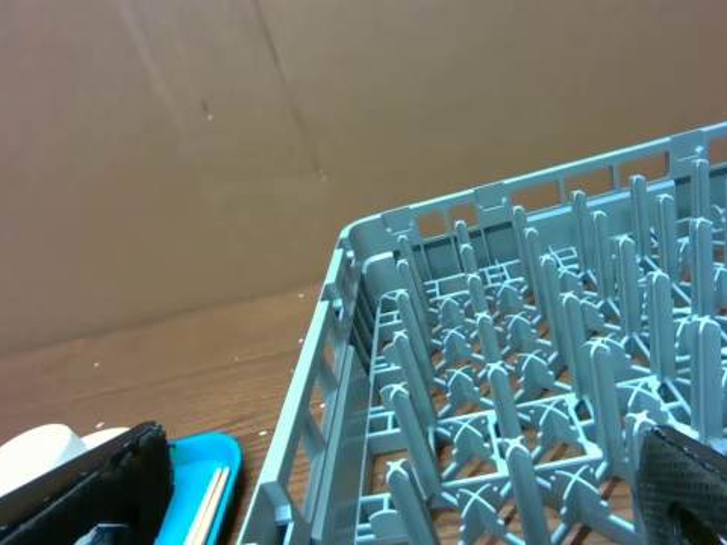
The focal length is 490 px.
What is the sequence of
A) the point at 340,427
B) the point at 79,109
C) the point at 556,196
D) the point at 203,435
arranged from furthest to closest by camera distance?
1. the point at 79,109
2. the point at 556,196
3. the point at 203,435
4. the point at 340,427

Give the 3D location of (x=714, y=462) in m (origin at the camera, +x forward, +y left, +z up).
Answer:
(0.071, -0.054, -0.029)

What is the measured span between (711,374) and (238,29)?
535 millimetres

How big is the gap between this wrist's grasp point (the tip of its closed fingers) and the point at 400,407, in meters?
0.176

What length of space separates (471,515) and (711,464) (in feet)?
0.703

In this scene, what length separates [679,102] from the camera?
0.515 meters

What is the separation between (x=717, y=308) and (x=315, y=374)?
30.2 centimetres

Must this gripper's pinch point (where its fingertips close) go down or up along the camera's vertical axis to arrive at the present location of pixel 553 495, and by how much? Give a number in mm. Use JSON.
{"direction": "down", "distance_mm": 88}

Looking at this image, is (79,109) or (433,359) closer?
(433,359)

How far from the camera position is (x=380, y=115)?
1.844 ft

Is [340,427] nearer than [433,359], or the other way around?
[340,427]

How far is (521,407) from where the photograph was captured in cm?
33.4

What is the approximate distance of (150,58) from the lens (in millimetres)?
562

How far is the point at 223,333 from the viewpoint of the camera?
0.623 metres

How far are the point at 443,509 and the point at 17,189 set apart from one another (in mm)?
660

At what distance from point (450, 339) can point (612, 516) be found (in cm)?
18.6

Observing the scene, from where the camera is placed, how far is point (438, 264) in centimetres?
51.9

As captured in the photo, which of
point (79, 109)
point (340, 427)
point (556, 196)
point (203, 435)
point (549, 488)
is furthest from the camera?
point (79, 109)

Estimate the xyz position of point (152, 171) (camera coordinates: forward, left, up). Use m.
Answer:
(0.626, 0.258, 0.124)

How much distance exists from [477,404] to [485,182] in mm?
311

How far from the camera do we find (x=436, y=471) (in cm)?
28.9

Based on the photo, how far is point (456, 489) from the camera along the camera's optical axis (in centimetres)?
28.6

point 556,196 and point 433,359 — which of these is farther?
point 556,196

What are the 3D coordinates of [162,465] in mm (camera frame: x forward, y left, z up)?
(97, 38, -37)

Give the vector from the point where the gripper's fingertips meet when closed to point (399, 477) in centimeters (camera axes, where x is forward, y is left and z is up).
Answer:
(12.0, -0.8, -5.5)

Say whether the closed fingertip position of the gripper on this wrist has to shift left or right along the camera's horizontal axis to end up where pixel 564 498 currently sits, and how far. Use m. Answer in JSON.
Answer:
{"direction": "right", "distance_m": 0.098}

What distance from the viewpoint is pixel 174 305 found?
717 millimetres
